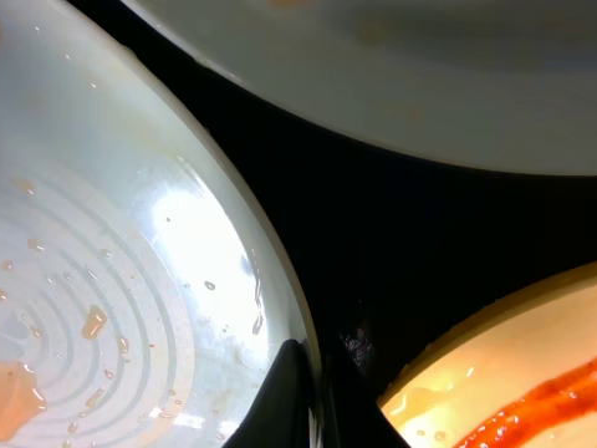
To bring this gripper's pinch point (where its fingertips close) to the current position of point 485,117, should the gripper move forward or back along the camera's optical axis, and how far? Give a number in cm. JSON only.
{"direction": "back", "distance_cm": 2.1}

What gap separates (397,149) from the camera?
0.246 feet

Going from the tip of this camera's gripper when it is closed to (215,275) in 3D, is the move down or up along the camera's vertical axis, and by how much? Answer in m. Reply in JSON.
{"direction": "up", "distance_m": 0.022}

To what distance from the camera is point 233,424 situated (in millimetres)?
115

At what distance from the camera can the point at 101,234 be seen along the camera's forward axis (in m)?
0.09

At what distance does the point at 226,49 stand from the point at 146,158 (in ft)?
0.10

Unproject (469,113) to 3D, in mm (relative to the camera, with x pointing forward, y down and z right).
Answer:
(74, -20, 32)

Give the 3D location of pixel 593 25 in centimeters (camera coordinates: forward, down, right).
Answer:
(6.8, -3.4, 5.1)

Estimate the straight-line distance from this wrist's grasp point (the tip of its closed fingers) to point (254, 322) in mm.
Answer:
16

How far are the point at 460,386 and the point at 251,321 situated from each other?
5.0cm

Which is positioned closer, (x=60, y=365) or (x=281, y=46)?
(x=281, y=46)

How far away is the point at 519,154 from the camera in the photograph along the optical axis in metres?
0.07

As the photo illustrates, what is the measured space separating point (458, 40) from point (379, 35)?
0.045ft

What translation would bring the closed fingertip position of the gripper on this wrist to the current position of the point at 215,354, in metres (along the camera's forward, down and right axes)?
(0.010, -0.001, -0.022)

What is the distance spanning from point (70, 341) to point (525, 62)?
12.4 centimetres

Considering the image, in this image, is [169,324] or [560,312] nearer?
[560,312]

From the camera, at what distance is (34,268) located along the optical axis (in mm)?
100

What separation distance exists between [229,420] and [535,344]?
0.08 meters

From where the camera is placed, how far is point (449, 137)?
0.07m

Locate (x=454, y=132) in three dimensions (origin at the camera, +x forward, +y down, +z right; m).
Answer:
(0.074, -0.017, 0.029)

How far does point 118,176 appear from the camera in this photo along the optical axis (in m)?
0.09

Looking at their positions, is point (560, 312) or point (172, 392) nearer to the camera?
point (560, 312)

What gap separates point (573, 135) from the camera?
73 mm

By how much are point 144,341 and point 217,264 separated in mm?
33

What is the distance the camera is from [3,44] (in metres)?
0.08
